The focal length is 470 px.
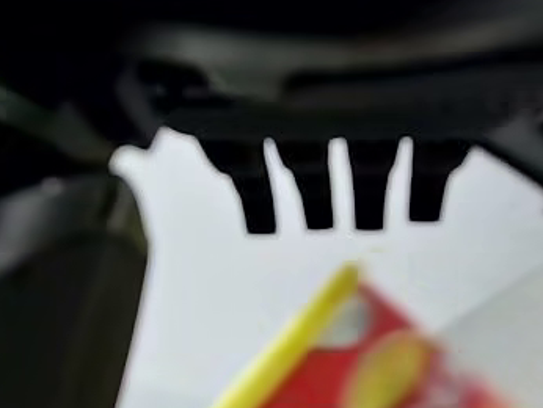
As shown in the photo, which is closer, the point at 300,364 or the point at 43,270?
the point at 43,270

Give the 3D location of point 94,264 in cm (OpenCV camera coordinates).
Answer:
(-2.1, 0.8, 6.4)

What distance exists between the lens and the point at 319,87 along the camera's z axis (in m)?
0.07

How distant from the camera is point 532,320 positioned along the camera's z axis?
0.42 meters

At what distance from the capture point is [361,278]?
5.10 inches

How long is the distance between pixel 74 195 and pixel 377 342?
0.09 m

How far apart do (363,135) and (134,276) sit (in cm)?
4.6

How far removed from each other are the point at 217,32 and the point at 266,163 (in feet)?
0.22

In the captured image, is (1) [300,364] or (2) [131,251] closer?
(2) [131,251]

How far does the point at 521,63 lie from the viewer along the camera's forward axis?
58 millimetres

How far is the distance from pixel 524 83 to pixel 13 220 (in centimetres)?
6.4

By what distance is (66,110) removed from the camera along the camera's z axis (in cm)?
6.3

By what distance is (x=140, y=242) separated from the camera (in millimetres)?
73

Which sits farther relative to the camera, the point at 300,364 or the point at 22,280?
the point at 300,364

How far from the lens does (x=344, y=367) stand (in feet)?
0.39

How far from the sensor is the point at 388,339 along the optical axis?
122 mm

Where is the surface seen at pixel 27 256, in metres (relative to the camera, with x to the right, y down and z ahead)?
(-0.025, 0.006, 0.055)

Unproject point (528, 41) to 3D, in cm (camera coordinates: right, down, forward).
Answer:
(3.0, -1.9, 5.3)

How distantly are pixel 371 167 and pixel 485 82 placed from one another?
0.07 m

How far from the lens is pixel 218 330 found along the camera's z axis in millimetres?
696
